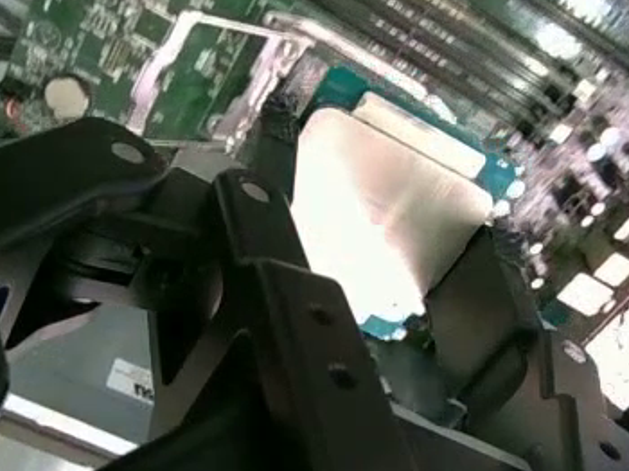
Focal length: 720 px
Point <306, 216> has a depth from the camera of 147 mm.
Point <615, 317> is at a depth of 348 mm.
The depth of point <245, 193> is 109 mm.
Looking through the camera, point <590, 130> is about 337 mm away.
